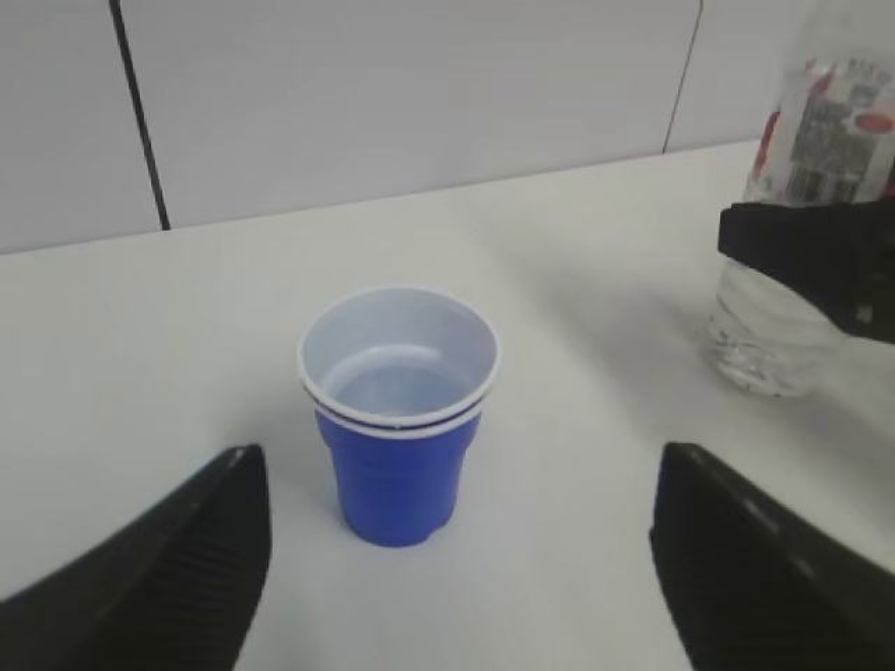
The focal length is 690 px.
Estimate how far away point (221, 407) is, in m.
0.33
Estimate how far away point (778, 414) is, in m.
0.35
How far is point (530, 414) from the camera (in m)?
0.34
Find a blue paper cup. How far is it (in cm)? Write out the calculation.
Pixel: (399, 364)
Endpoints: (378, 289), (448, 519)
Size in pixels = √((448 − 378)² + (519 − 289)²) = 240 px
True size ≈ 9.9 cm
Depth = focal length × true size ÷ size in pixels = 690 × 9.9 ÷ 240 = 28.5 cm
